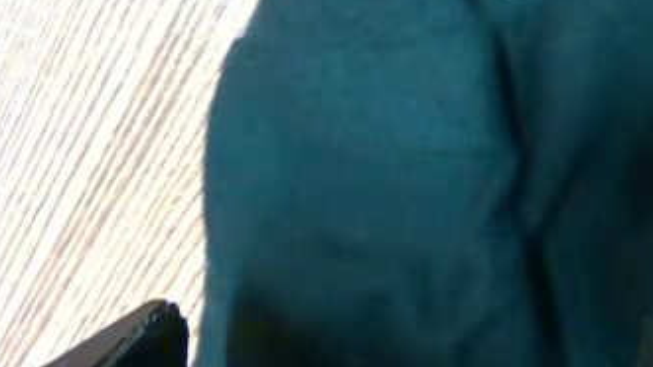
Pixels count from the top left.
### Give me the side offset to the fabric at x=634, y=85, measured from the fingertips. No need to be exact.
Right by 4 centimeters

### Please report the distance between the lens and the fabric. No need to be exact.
~12 centimeters

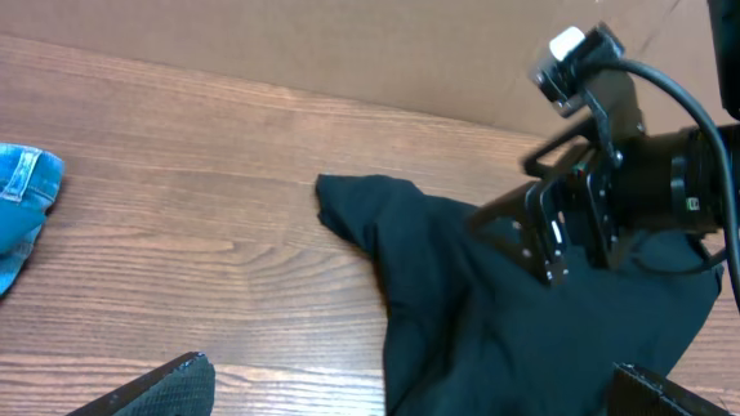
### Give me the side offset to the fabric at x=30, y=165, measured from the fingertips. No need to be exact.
Left by 33 centimeters

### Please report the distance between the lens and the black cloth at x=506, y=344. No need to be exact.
~43 centimeters

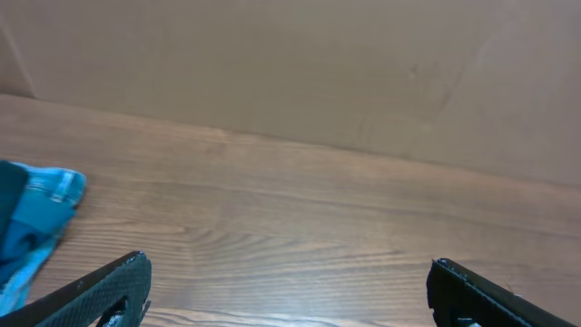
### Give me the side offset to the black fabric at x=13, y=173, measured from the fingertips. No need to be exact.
Left by 33 centimeters

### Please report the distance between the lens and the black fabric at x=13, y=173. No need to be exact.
~35 centimeters

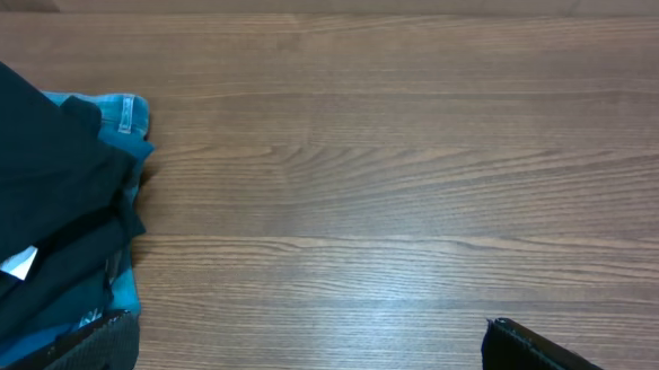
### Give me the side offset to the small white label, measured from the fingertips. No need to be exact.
Left by 23 centimeters

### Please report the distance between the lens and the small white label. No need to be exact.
~28 centimeters

